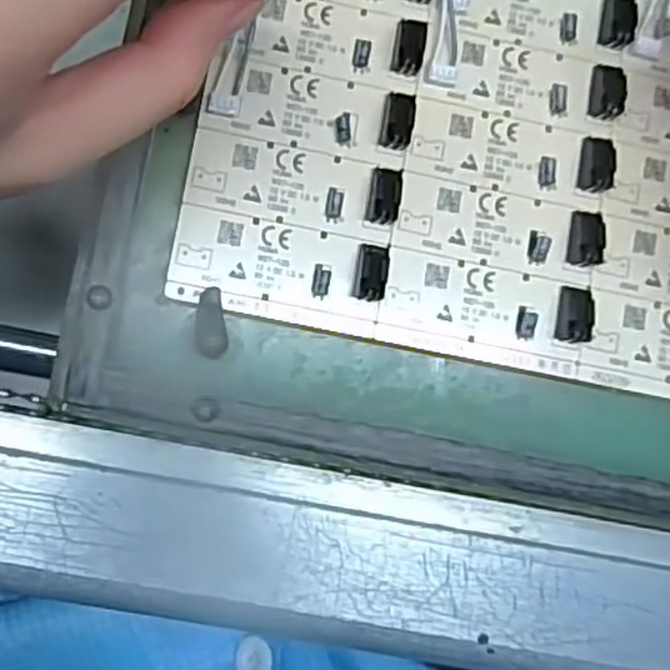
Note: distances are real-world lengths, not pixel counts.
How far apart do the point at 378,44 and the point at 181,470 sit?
0.475 feet

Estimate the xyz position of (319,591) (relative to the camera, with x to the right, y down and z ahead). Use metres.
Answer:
(-0.006, 0.072, 0.230)

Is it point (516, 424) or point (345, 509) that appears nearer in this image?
point (345, 509)

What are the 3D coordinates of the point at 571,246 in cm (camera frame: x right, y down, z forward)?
(7.2, -2.9, 26.2)

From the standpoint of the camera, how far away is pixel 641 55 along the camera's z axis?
27.2 cm

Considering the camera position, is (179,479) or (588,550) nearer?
(179,479)

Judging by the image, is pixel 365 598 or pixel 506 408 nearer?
pixel 365 598

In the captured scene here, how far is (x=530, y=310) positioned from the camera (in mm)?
259

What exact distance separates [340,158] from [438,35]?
51 mm

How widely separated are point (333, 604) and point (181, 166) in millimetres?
135

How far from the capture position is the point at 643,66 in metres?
0.27

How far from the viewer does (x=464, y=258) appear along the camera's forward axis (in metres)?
0.26

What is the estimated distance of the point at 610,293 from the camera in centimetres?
26.8

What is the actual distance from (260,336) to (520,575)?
0.335 ft

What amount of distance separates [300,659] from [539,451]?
0.15 metres

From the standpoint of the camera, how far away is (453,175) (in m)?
0.26

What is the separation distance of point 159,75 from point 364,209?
0.326ft

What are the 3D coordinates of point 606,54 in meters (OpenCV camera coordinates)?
(0.086, -0.092, 0.268)

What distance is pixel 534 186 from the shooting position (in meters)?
0.26

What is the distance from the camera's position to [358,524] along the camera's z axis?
235mm

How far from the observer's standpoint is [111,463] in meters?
0.22
